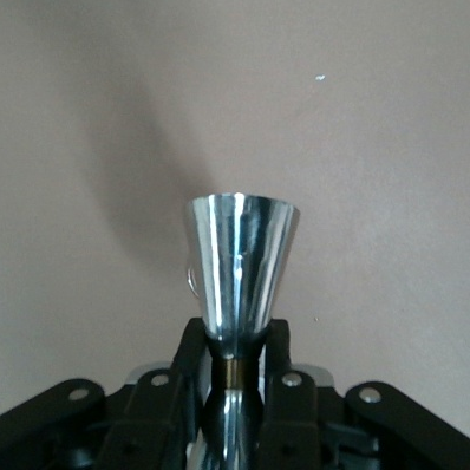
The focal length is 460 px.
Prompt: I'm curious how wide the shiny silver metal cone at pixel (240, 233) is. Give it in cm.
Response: 2.9

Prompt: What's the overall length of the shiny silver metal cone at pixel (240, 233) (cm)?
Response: 4.6

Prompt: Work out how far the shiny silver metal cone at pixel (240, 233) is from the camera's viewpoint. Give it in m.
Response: 0.143

